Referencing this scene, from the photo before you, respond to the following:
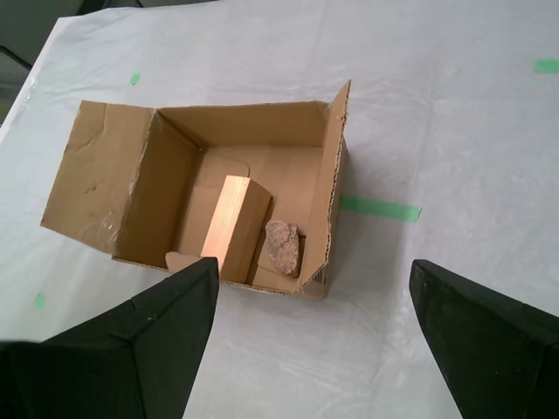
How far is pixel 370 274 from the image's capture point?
38.5 cm

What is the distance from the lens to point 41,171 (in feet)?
2.119

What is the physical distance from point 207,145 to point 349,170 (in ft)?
0.720

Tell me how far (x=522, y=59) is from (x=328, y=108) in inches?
10.16

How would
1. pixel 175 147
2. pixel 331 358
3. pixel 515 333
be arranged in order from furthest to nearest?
1. pixel 175 147
2. pixel 331 358
3. pixel 515 333

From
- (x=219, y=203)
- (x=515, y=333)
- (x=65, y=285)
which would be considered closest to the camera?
(x=515, y=333)

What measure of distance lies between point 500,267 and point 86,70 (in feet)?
2.665

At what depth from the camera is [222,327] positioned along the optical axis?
0.424 meters

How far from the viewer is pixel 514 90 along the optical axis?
15.62 inches

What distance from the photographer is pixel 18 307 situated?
55.0 cm

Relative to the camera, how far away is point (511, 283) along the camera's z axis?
33.9 centimetres

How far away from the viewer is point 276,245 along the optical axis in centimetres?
40.3

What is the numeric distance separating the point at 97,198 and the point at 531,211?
47.3 centimetres

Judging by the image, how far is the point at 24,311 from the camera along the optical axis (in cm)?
54.4

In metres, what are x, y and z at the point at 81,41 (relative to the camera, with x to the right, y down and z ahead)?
(-0.452, -0.378, 0.749)

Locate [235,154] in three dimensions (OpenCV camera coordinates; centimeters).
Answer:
(-7.2, -8.3, 49.5)

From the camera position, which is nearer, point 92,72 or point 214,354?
point 214,354

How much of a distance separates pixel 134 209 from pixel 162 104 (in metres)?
0.262

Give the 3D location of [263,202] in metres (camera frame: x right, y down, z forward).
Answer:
(-0.028, -0.012, 0.431)

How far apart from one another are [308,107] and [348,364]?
0.279 m

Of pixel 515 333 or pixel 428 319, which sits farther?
pixel 428 319

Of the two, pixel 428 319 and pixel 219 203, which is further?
pixel 219 203

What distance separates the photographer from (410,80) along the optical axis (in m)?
0.445
